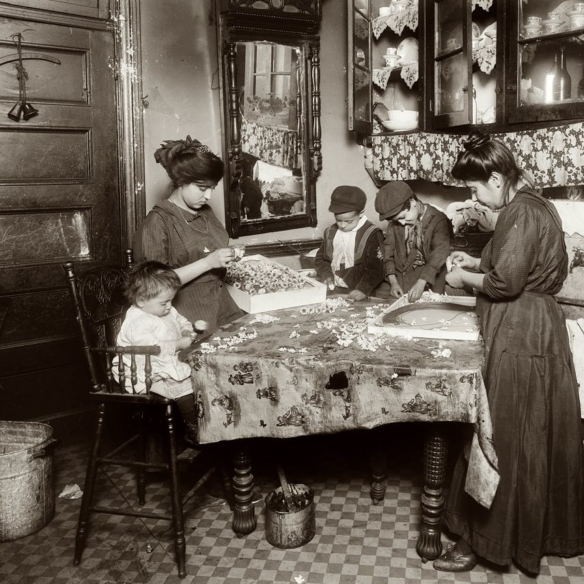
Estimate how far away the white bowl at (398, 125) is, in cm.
552.3
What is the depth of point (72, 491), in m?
3.939
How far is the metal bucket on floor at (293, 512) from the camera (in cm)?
328.7
